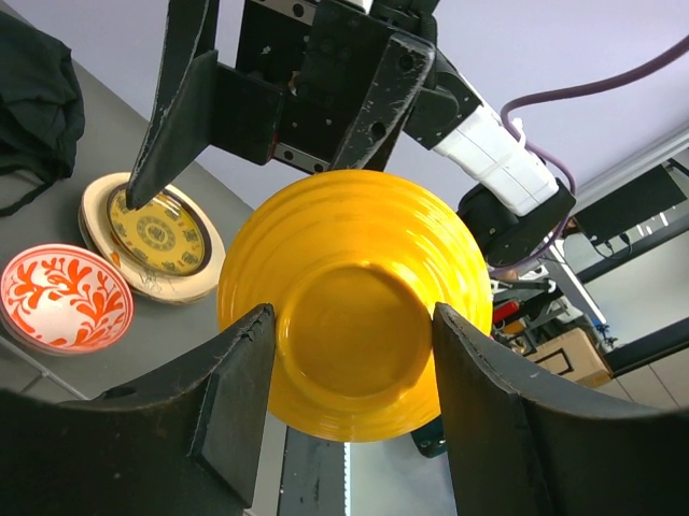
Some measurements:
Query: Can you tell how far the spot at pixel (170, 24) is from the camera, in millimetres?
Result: 197 millimetres, roughly.
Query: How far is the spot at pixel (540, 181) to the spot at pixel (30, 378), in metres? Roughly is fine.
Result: About 0.53 metres.
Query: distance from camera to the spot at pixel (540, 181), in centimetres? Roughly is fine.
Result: 44 centimetres from the camera.
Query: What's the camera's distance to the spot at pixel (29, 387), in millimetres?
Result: I'd estimate 375 millimetres.
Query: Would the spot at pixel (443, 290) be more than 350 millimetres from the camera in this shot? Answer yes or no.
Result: No.
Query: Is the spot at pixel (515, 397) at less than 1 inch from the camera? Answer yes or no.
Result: No.
